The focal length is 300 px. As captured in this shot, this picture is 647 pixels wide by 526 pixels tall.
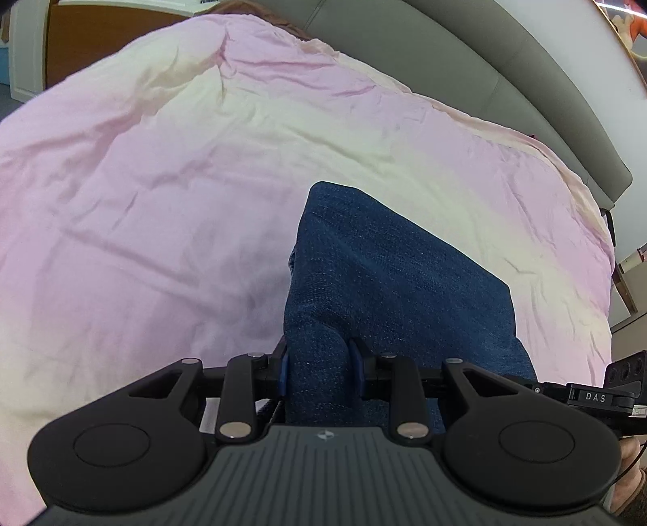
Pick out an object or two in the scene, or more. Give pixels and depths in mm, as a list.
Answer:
- pink bedspread (161,202): 248 mm
- grey padded headboard (465,77): 794 mm

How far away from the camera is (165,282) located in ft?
0.711

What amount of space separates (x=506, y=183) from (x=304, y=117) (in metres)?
0.635

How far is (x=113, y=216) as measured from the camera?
216 mm

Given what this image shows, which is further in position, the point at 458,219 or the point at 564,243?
the point at 564,243

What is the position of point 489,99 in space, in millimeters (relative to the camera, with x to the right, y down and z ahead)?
(585, -612, 826)

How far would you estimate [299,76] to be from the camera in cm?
50.1

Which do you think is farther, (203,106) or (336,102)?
(336,102)

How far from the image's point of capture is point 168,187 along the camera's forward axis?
0.259 meters

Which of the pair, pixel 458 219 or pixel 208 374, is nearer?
pixel 208 374

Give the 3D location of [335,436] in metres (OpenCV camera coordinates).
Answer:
(0.002, 0.037, 0.060)

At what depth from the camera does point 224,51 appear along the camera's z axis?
439 mm

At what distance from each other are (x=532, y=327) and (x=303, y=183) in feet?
1.630

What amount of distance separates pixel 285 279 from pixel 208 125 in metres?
0.227

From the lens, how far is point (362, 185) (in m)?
0.405

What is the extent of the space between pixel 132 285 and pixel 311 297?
0.492ft

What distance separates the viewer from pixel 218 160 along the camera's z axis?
0.993 feet

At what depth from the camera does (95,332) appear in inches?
6.60
